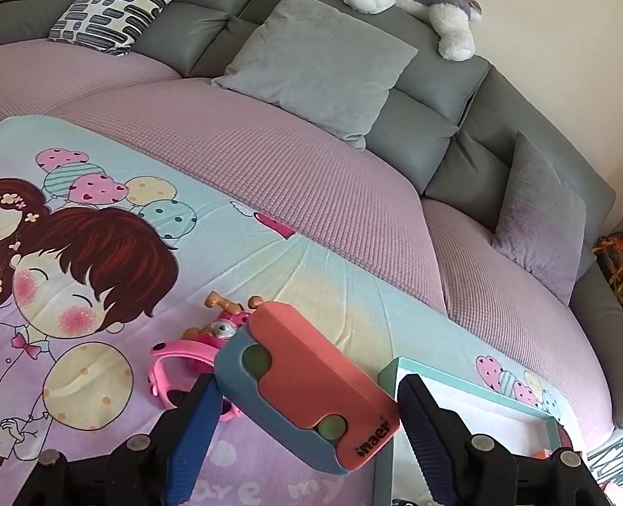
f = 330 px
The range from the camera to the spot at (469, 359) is 35.8 cm.
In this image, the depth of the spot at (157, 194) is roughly 31.5 cm.
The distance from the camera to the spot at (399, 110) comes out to 83.7 cm.
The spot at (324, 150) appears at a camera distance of 62.5 cm.
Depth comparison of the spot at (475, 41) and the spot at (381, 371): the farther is the spot at (475, 41).
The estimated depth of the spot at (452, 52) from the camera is 76.6 cm.
